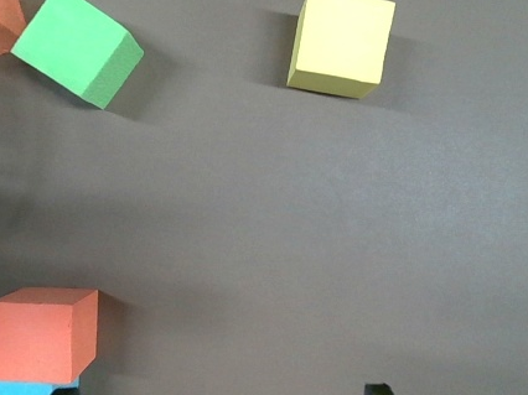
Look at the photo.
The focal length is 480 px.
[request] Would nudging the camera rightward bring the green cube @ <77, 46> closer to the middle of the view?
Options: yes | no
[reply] no
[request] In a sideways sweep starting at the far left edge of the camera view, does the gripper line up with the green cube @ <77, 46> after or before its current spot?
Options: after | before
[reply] before
